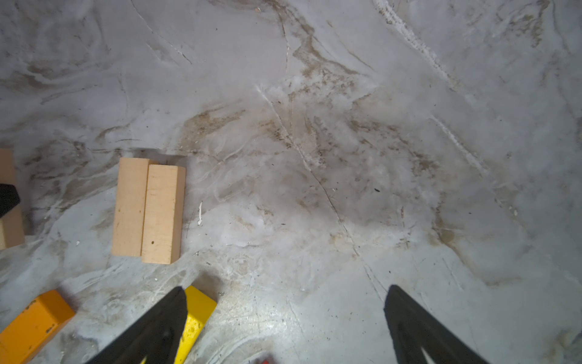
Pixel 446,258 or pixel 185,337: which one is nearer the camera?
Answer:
Pixel 185,337
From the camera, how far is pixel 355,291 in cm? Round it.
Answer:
Approximately 18 centimeters
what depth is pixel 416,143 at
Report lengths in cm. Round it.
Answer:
Approximately 18 centimeters
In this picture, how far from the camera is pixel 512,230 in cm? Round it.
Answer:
Approximately 18 centimeters
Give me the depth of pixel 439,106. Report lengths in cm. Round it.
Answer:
Approximately 18 centimeters
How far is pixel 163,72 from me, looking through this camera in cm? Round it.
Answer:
Approximately 19 centimeters
